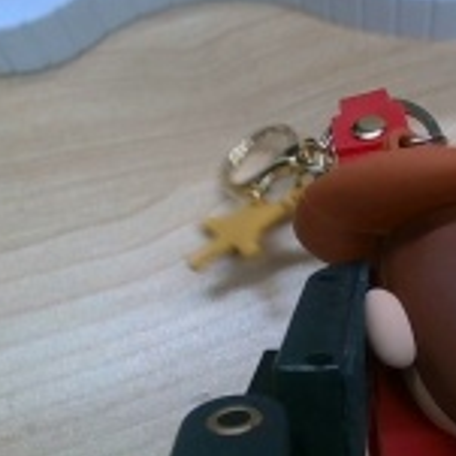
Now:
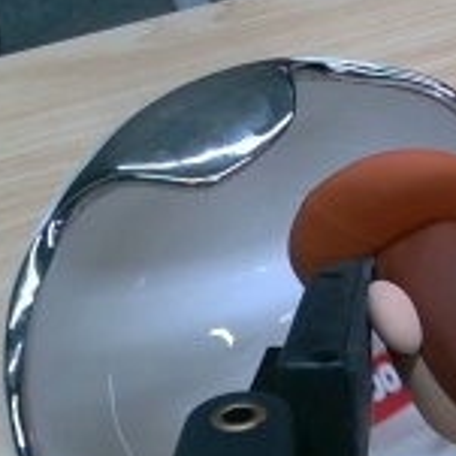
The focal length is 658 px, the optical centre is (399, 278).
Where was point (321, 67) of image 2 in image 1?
out of view
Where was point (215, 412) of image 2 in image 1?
on the gripper
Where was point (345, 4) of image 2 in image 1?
out of view
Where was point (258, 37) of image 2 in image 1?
out of view
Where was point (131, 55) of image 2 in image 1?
out of view
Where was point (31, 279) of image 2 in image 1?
out of view
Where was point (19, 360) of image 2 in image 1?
out of view
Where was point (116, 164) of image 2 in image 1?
out of view
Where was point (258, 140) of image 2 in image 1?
out of view
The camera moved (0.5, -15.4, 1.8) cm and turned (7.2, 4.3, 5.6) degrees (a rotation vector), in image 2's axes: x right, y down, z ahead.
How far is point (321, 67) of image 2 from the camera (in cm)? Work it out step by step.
Match in image 1: out of view, so can't triangulate
Depth: about 15.4 cm
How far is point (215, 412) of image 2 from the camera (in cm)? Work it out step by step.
Match in image 1: it moves with the camera, so can't triangulate
Depth: about 7.0 cm
